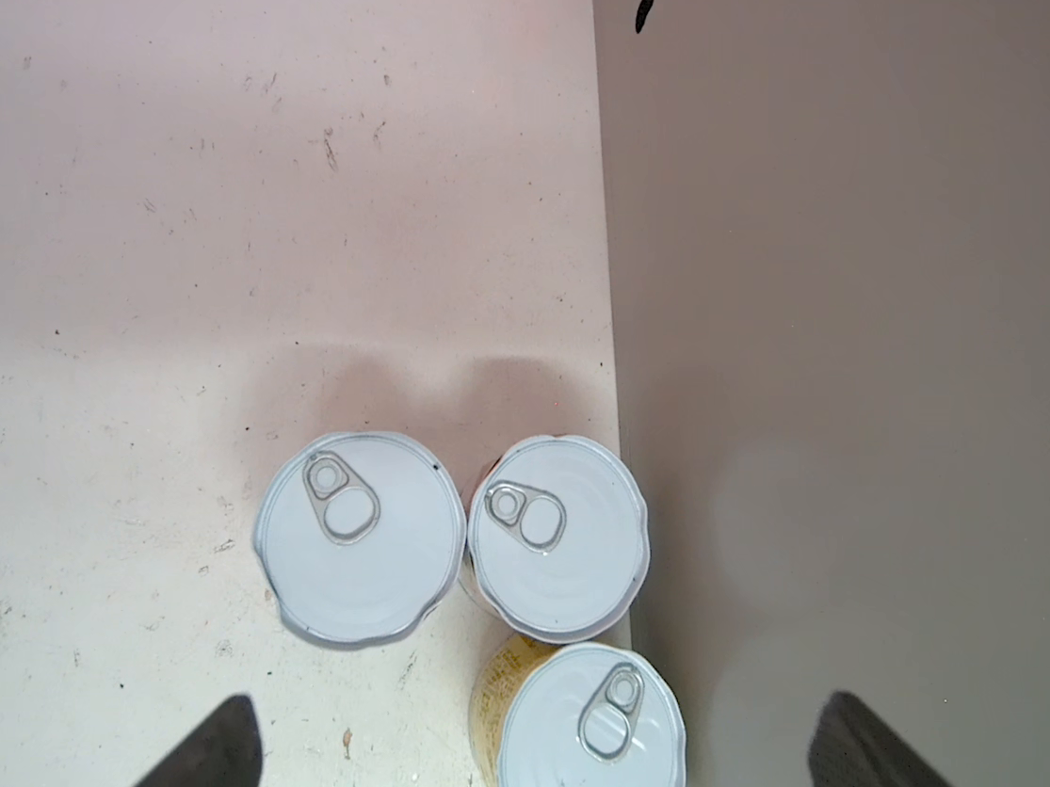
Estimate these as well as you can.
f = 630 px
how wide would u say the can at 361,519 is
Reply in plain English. A grasp on the can at 361,519 requires a jaw opening of about 72 millimetres.
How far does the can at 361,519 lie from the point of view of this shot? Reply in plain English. The photo places the can at 361,519 at a depth of 232 millimetres.
